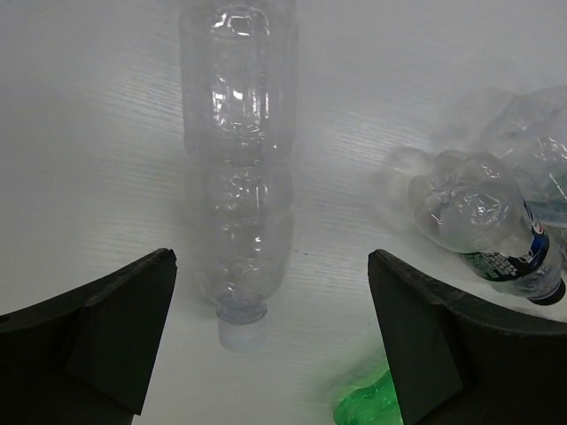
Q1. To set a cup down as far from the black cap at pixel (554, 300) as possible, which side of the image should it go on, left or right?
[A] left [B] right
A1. [A]

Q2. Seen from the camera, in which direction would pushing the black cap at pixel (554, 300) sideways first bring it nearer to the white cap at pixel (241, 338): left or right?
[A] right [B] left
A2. [B]

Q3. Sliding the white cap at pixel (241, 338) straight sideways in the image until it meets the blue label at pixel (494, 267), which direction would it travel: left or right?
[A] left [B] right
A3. [B]

